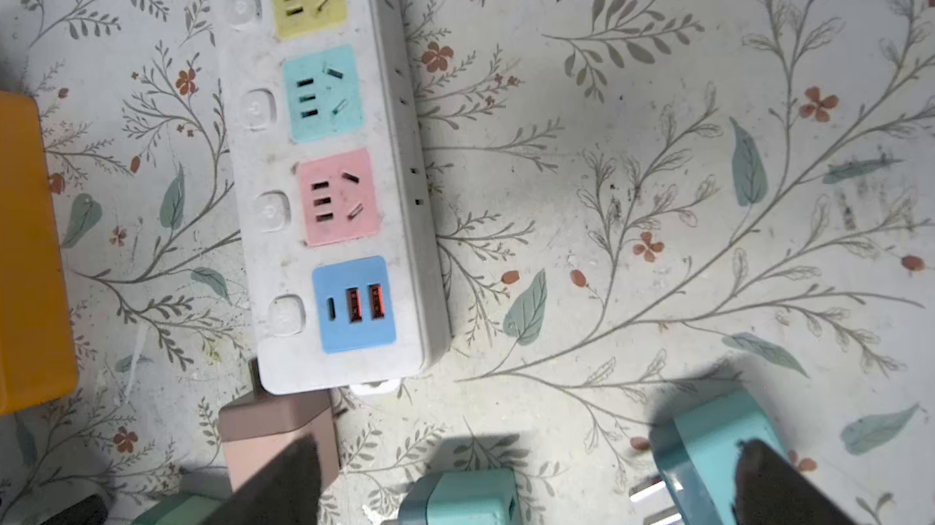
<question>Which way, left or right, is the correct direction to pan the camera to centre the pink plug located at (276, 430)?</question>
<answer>left</answer>
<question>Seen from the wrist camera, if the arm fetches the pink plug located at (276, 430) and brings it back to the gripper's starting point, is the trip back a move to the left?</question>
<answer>no</answer>
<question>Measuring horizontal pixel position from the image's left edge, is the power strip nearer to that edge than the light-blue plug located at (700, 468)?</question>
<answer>yes</answer>
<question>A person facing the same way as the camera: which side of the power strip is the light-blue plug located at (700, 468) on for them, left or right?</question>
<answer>right</answer>
